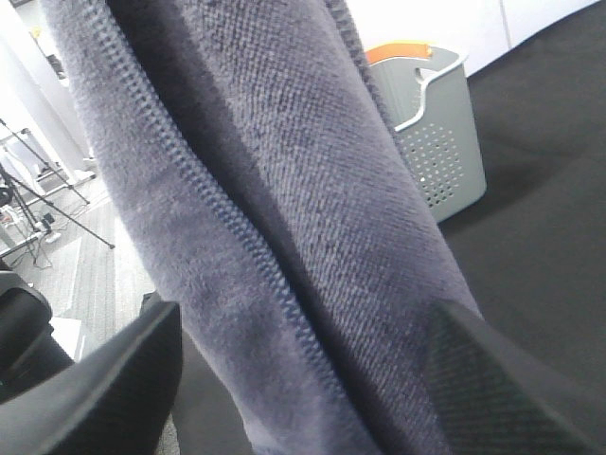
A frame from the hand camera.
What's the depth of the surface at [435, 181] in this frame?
approx. 0.581 metres
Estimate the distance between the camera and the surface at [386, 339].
approx. 0.125 metres
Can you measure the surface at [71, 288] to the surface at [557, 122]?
approx. 2.353 metres
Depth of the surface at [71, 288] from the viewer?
approx. 2.405 metres
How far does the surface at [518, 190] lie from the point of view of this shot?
approx. 0.612 metres
